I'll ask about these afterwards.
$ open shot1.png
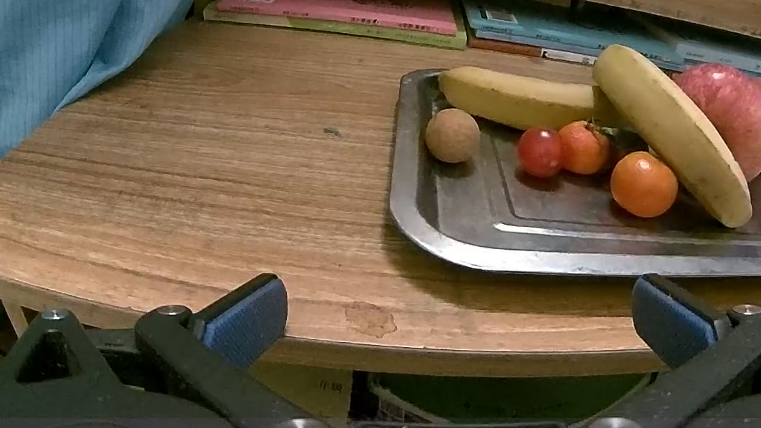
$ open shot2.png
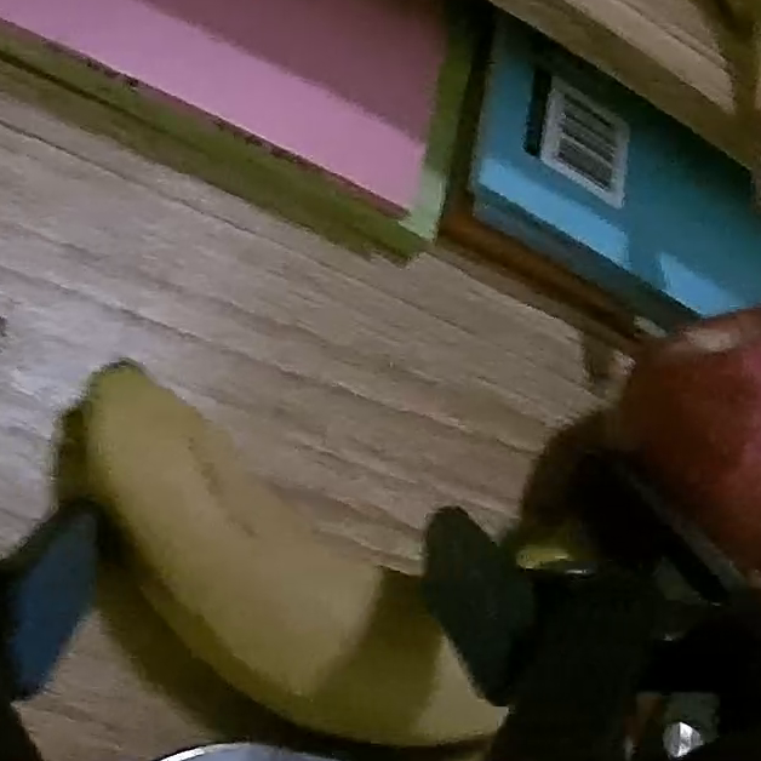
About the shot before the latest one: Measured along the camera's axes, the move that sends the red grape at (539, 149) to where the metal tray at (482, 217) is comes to 3 cm left, 3 cm down and 3 cm back.
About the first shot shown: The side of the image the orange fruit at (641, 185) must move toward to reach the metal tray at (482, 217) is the left.
